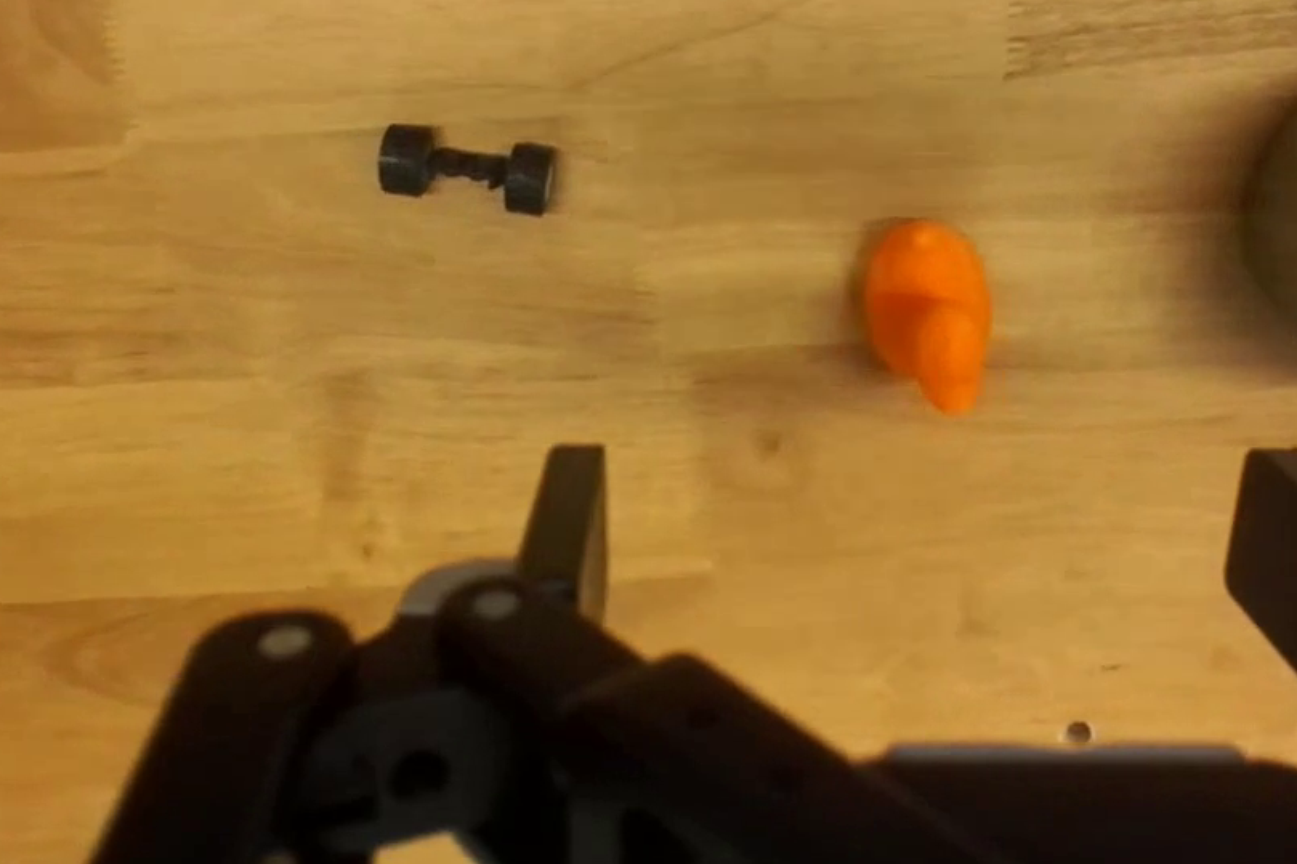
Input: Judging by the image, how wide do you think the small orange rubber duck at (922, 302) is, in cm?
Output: 3.8 cm
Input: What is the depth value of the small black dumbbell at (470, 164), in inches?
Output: 13.9 in
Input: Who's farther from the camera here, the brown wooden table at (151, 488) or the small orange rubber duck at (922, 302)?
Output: The brown wooden table
